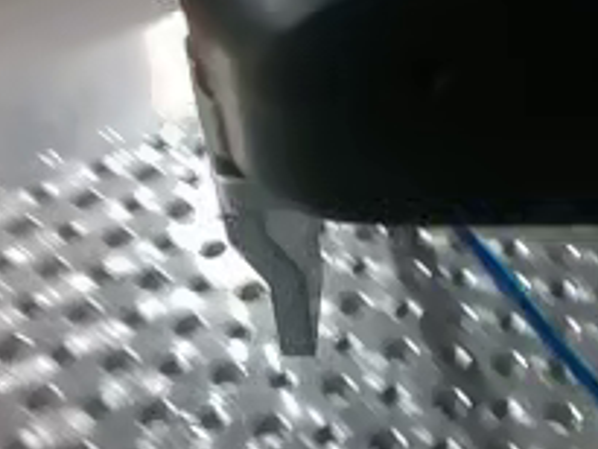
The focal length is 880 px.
(1) Checking: how far is the surface at (94, 129) from the surface at (18, 345) in millimeters?
Solution: About 89 millimetres.
(2) Depth to the surface at (193, 199), please. I need it in millimeters.
Solution: About 276 millimetres.
(3) Depth of the surface at (158, 115) from the viewer in millimeters?
Solution: About 307 millimetres.
(4) From this vantage point, how far off is the surface at (123, 56) in millimeters?
Solution: About 332 millimetres.
(5) What's the camera's distance to the surface at (18, 345) in millimeters?
Solution: About 240 millimetres.
(6) Estimate how far from the lens the surface at (564, 290) is. I need it in millimeters.
Solution: About 241 millimetres.
(7) Depth of the surface at (39, 68) from the viewer in millimeters?
Solution: About 329 millimetres.
(8) How far from the camera would you say the surface at (94, 129) is in millimeters?
Solution: About 303 millimetres.
